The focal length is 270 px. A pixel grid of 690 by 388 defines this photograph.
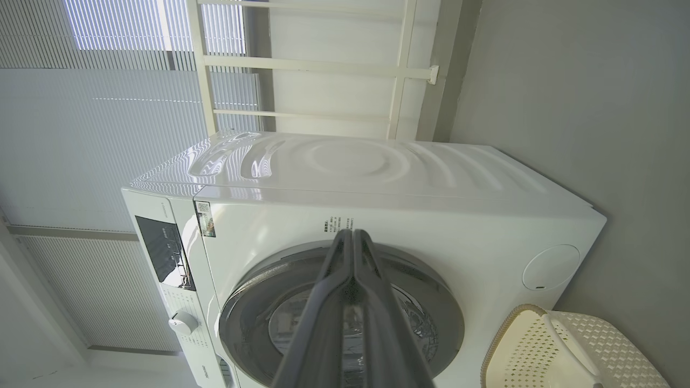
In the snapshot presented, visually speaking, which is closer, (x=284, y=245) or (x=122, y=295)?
(x=284, y=245)

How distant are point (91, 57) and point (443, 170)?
1.49m

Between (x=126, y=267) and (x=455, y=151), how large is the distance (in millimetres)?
1912

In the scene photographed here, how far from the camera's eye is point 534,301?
47.1 cm

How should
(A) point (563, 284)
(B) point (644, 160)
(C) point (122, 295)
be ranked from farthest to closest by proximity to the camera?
1. (C) point (122, 295)
2. (A) point (563, 284)
3. (B) point (644, 160)

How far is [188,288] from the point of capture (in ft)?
1.51

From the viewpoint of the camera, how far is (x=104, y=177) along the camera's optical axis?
1.30 meters

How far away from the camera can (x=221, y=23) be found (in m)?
0.99

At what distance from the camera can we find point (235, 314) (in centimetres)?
42.2

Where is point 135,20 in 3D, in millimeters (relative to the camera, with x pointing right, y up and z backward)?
(-844, 687, -1020)

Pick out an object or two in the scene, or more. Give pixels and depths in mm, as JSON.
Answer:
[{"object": "white rack", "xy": [323, 65], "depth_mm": 987}]

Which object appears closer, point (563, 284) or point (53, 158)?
point (563, 284)

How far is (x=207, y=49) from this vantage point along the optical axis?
1019 mm

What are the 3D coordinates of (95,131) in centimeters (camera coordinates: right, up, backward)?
(-118.2, 28.6, -120.4)

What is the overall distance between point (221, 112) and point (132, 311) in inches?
63.01

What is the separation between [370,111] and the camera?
1093 mm

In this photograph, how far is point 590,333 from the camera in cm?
34.6

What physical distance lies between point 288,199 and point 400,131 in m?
0.85
